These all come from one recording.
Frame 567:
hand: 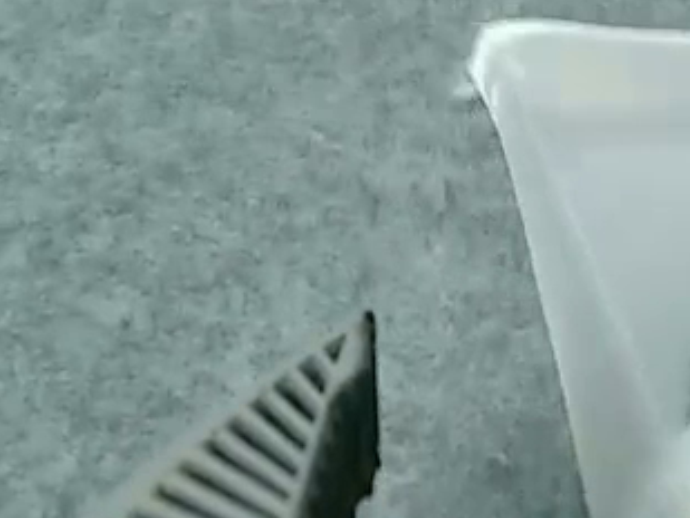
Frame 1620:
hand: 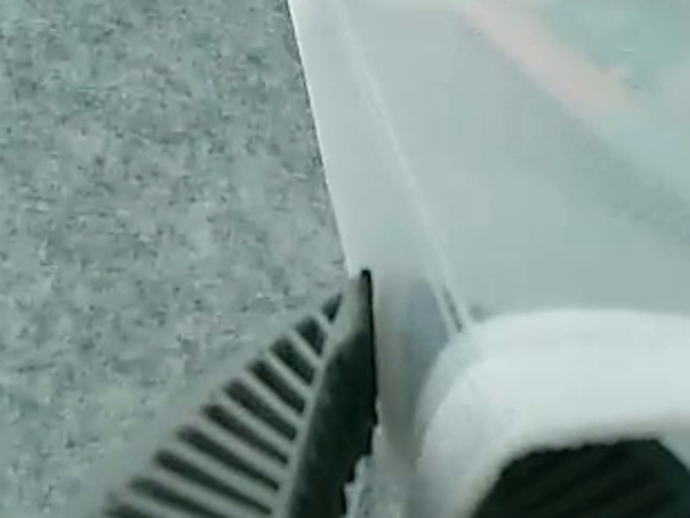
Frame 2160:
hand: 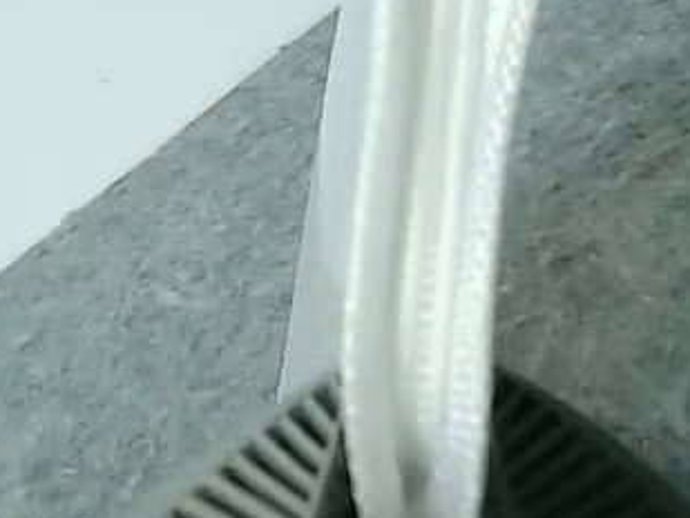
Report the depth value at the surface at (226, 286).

It's 0.333 m away.

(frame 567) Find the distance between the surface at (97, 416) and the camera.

Its depth is about 0.233 m.

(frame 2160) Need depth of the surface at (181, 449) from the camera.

It's 0.302 m away.

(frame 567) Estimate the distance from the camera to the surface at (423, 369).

The depth is 0.228 m.

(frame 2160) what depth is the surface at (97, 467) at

Estimated at 0.318 m.

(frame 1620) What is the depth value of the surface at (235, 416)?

Somewhere near 0.106 m.

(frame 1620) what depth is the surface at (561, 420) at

Looks like 0.099 m.

